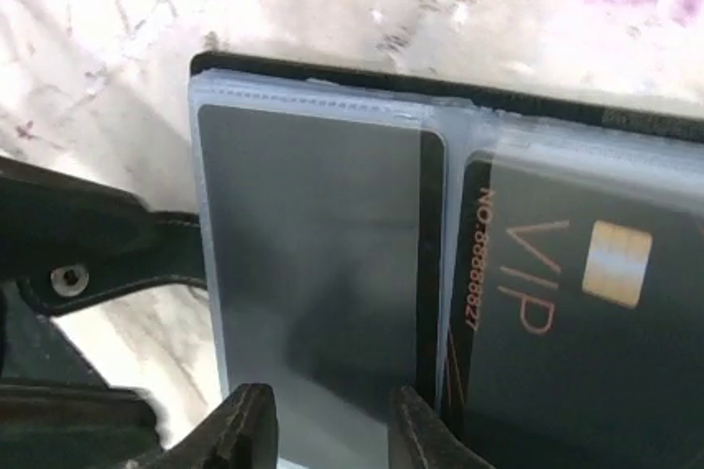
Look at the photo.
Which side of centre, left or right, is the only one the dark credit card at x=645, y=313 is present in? Right
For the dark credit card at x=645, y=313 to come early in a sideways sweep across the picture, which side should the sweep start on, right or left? Right
